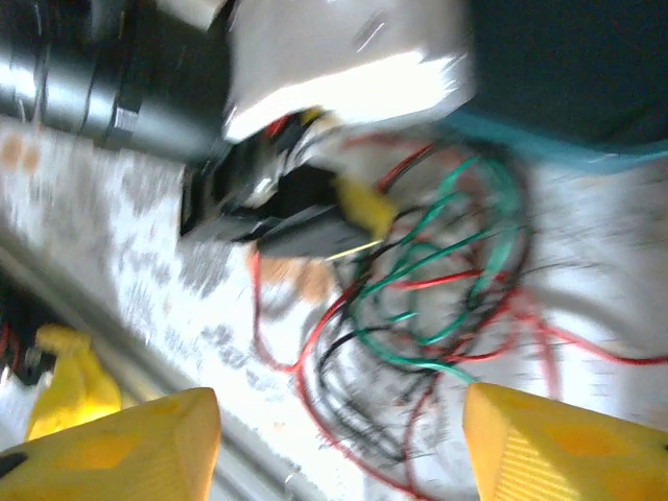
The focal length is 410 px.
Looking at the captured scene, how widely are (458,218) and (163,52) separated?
0.583 ft

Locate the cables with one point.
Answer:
[438, 271]

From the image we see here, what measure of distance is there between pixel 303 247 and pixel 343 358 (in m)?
0.106

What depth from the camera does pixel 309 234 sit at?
0.167 meters

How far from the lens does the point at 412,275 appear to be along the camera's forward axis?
0.250 m

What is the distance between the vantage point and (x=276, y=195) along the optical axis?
0.545 ft

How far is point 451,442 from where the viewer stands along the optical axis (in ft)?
0.753

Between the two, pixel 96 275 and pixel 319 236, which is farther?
pixel 96 275

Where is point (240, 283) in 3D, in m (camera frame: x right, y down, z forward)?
(-0.071, 0.024, 0.300)

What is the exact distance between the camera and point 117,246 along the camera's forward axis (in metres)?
0.356

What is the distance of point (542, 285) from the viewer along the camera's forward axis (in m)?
0.221

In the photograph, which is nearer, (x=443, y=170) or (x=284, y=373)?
(x=443, y=170)

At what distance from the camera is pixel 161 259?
0.334 meters

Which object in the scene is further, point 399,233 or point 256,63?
point 399,233

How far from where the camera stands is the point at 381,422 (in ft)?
0.810

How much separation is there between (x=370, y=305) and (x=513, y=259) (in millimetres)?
89

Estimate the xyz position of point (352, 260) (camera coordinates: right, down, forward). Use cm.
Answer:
(1.0, 0.7, 26.7)

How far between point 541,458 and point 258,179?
0.113 metres
